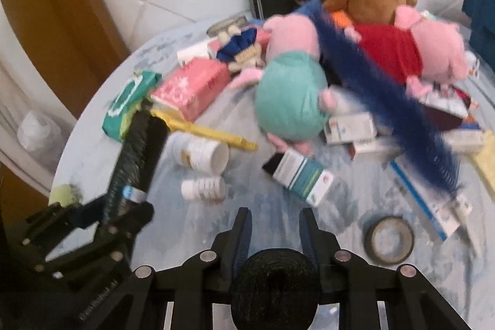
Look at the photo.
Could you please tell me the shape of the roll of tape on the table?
Round, like a ring
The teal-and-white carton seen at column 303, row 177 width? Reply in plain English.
Around 0.041 metres, I'd say.
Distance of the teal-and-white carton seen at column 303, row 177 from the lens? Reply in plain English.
Somewhere near 0.219 metres.
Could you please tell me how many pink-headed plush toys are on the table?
There are two pink-headed plush toys.
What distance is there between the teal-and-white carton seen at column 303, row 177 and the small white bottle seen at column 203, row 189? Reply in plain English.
The distance is about 0.115 metres.
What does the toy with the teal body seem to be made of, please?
Soft plush fabric
